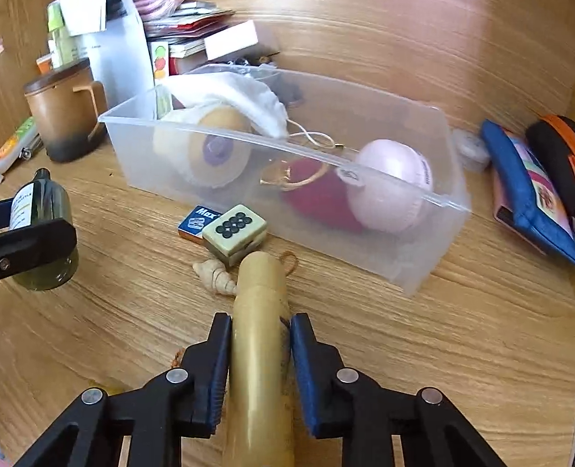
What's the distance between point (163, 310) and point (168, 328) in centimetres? 1.3 centimetres.
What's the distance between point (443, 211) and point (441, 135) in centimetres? 11.2 centimetres.
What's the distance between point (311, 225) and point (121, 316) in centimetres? 13.1 centimetres.
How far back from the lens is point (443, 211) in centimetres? 12.2 centimetres.
